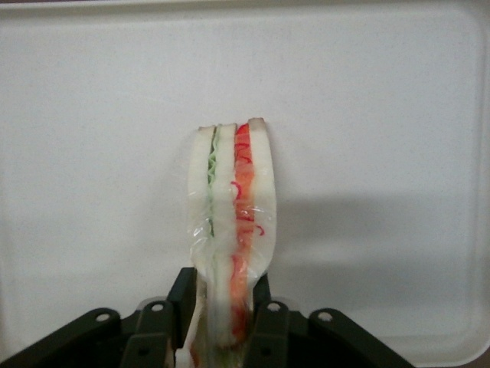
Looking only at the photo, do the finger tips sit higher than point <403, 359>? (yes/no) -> yes
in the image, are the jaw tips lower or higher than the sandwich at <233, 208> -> lower
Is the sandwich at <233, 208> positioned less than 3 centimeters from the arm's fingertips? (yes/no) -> no
